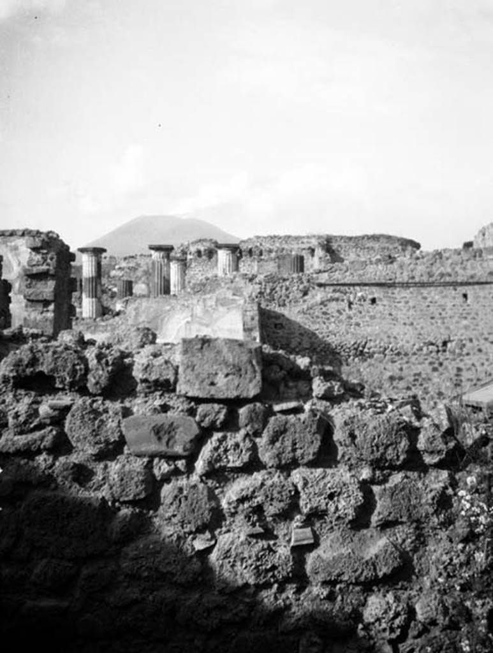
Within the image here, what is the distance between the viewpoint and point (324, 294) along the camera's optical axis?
16.2 metres

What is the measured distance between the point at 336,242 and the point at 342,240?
0.26m

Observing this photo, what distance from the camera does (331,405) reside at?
334 centimetres

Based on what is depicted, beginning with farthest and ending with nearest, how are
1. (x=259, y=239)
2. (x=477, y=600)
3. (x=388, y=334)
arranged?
1. (x=259, y=239)
2. (x=388, y=334)
3. (x=477, y=600)

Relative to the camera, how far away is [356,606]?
303 cm

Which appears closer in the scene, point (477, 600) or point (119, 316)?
point (477, 600)

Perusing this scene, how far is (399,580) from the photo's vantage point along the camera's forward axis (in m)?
3.07

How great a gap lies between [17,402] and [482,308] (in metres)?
13.8

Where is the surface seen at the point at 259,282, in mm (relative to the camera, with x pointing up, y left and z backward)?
(868, -253, -16391)

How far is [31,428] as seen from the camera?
324 cm

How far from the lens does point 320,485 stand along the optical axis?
3.12 meters

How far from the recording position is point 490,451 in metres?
3.19

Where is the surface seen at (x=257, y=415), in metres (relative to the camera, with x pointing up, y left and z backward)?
(-0.35, -0.04, -3.21)

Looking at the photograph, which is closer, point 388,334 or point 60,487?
point 60,487

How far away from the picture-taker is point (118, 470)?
316cm

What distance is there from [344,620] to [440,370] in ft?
43.1

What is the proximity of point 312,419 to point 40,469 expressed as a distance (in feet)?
3.50

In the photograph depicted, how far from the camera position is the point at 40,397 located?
3318 mm

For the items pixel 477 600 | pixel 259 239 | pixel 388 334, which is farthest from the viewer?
pixel 259 239

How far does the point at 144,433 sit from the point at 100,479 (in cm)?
24

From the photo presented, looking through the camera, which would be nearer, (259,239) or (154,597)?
(154,597)

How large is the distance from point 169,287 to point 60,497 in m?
21.8

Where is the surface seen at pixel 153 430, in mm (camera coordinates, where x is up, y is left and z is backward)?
(-401, 358, -3174)
